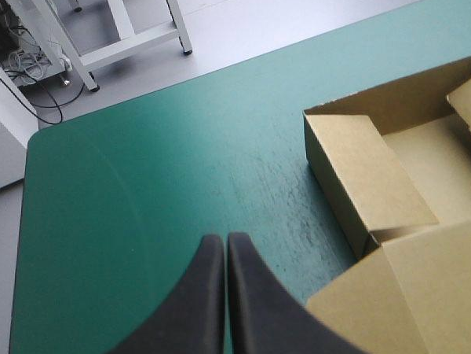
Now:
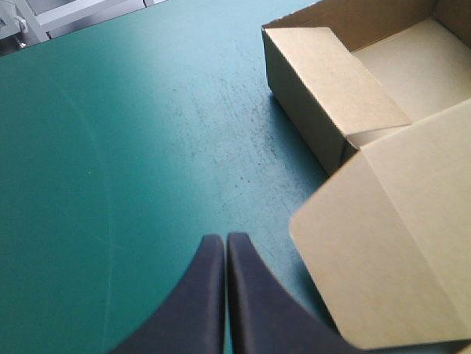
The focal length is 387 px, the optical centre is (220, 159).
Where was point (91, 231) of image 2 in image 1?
[133, 313]
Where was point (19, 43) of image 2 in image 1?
[63, 80]
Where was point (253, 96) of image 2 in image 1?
[290, 178]
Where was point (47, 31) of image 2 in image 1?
[90, 71]
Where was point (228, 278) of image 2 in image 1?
on the gripper
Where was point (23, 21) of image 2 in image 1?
[68, 60]
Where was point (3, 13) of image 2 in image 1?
[49, 53]
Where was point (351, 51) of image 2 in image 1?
[386, 136]
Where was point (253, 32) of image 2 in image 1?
[290, 111]
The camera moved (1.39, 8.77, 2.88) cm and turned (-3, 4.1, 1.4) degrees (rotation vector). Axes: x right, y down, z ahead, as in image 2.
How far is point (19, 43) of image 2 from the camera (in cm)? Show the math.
Match in image 1: (63, 80)
Lens distortion: small
Corrected for the turn = (63, 80) rotated by (3, -4.1, -1.4) degrees = (25, 60)
Parallax in y = 60 - 43 = 17 px
Pixels from centre = 60 - 159 = -99 px
Depth = (focal length × move down - pixels from centre × move ahead) / parallax = (387 × 8.77 - (-99) × 2.88) / 17 = (3393.99 - (-285.12)) / 17 = 3679.11 / 17 = 216.4 cm
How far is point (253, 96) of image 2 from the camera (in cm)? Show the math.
Match in image 1: (290, 178)
Lens distortion: small
Corrected for the turn = (290, 178) rotated by (3, -4.1, -1.4) degrees = (262, 156)
Parallax in y = 156 - 96 = 60 px
Pixels from centre = 156 - 159 = -3 px
Depth = (focal length × move down - pixels from centre × move ahead) / parallax = (387 × 8.77 - (-3) × 2.88) / 60 = (3393.99 - (-8.64)) / 60 = 3402.63 / 60 = 56.7 cm
